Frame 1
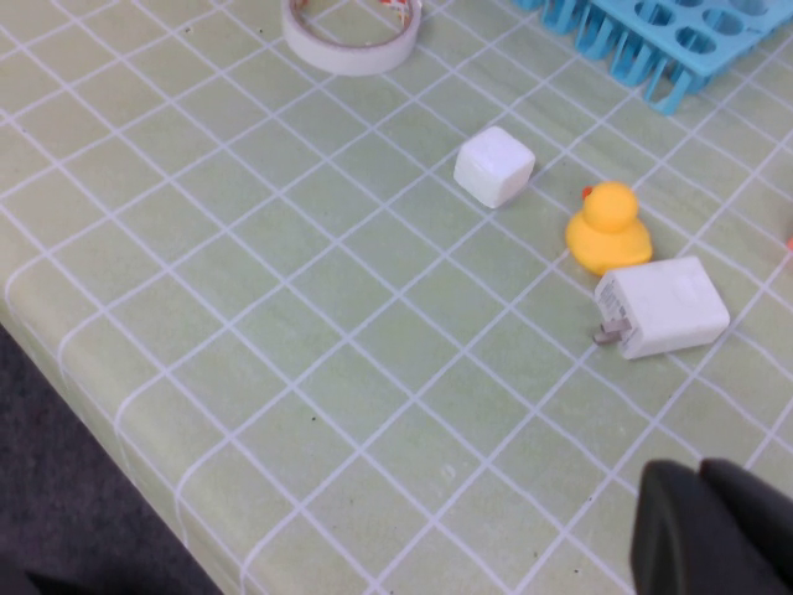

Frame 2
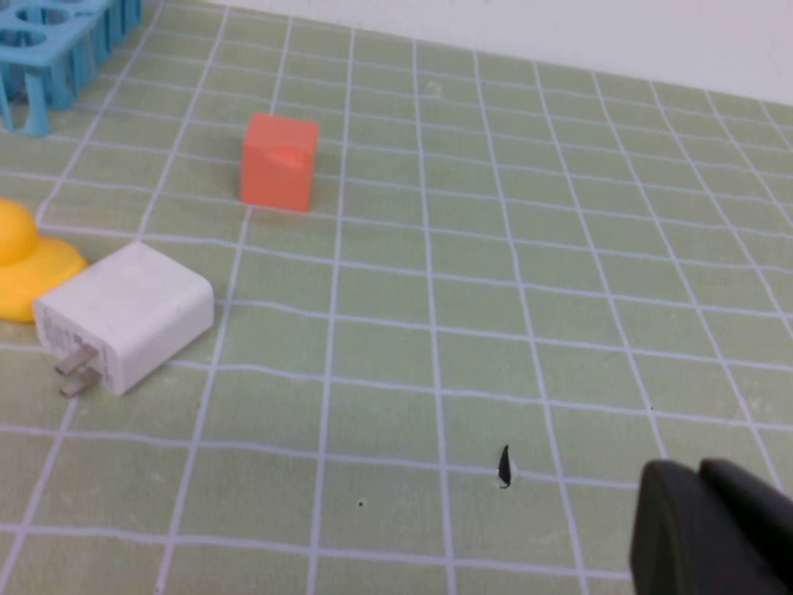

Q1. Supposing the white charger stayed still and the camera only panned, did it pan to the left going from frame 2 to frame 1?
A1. yes

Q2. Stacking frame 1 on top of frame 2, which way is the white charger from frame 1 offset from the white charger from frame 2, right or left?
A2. right

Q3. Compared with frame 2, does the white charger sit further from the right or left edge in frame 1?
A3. left

